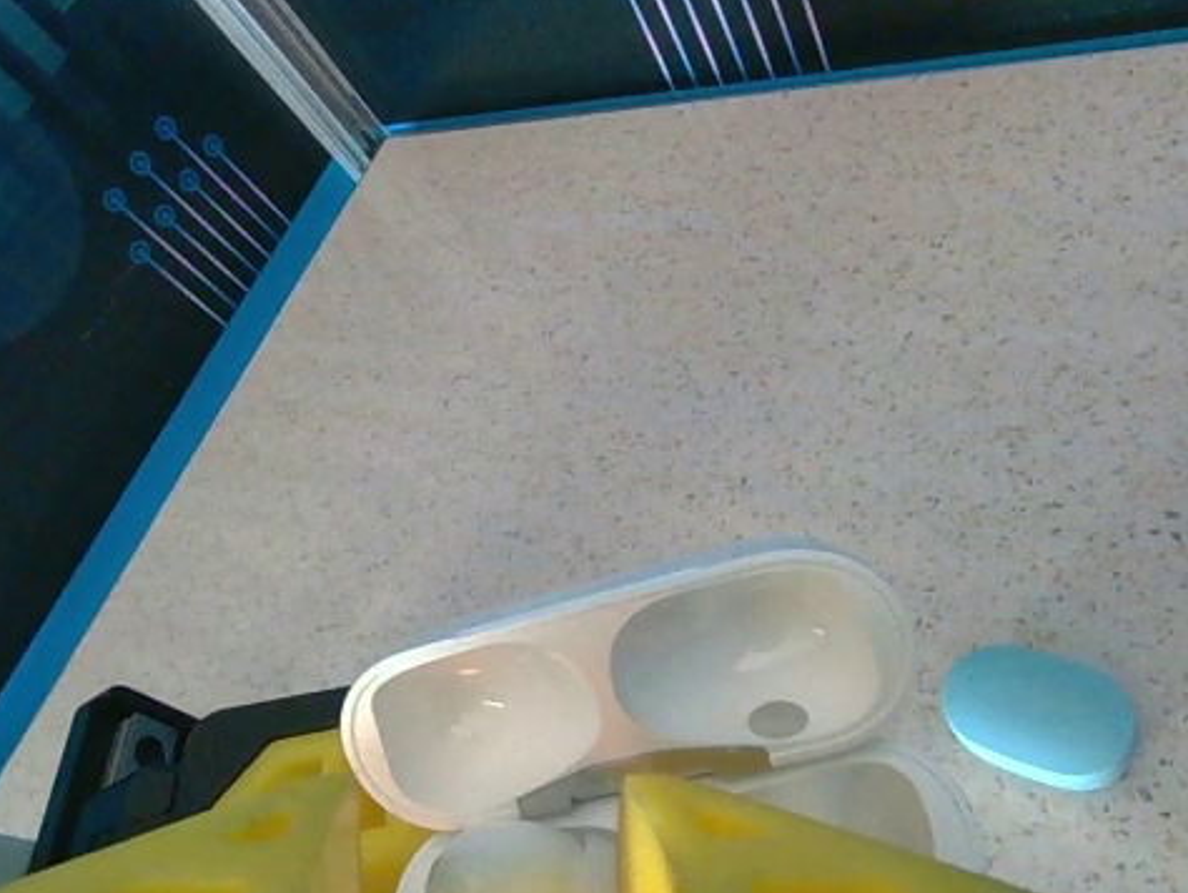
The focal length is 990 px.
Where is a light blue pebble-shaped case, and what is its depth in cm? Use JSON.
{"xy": [1038, 716], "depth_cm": 32.9}
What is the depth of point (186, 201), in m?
0.797
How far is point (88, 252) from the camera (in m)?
0.742
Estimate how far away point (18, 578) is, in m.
0.736
